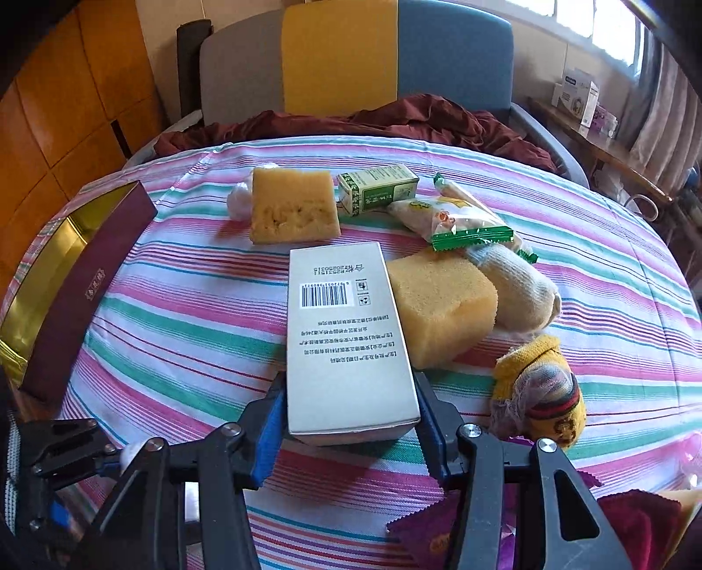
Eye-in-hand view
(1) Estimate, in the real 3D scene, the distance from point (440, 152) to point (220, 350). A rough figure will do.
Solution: Approx. 35 cm.
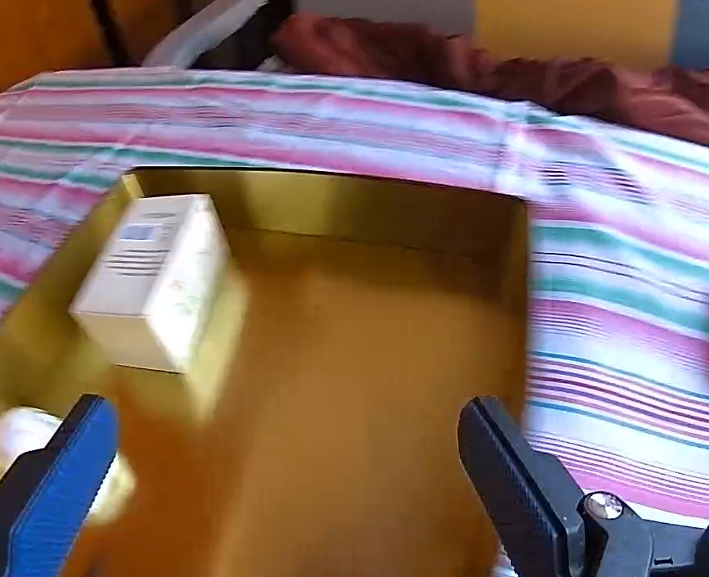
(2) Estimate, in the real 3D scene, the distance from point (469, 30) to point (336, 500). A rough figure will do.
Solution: Approx. 87 cm.
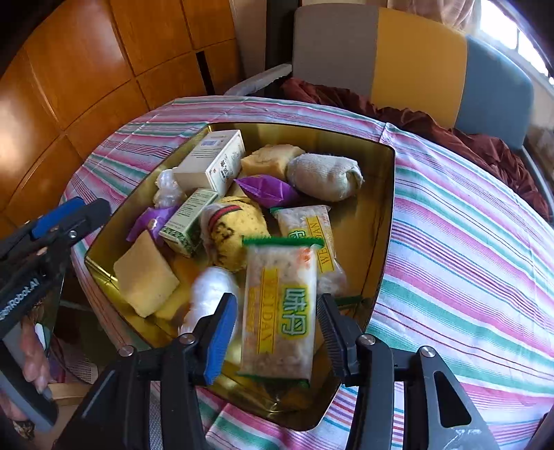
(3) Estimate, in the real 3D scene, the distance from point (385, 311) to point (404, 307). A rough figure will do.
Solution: Approx. 2 cm.
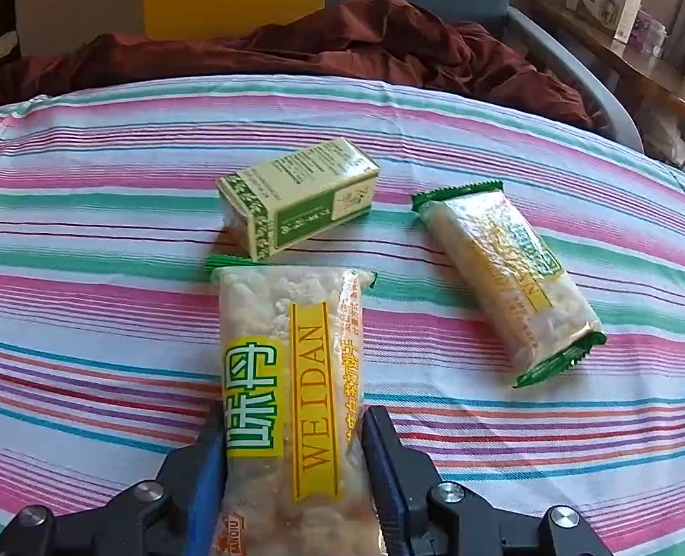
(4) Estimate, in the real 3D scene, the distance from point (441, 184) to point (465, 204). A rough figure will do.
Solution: Approx. 4 cm.
